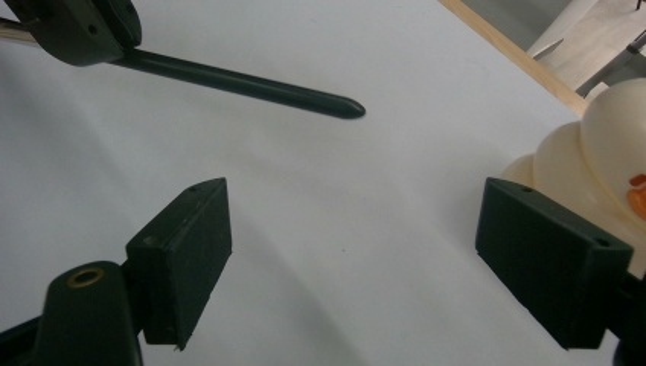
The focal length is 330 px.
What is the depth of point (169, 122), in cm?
19.0
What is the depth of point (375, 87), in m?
0.263
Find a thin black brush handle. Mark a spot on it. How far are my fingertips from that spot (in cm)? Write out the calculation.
Where the fingertips would meet: pixel (348, 202), depth ≈ 11.2 cm
Thin black brush handle: pixel (308, 99), depth ≈ 10.9 cm
Forward = object depth − fingertip depth = 10.9 − 11.2 = -0.3 cm
Right of the fingertips ≈ -1.3 cm
Down from the fingertips ≈ -3.4 cm
Straight-line distance = √(forward² + right² + down²) = √((-0.3)² + (-1.3)² + (-3.4)²) = 3.7 cm
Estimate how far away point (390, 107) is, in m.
0.255
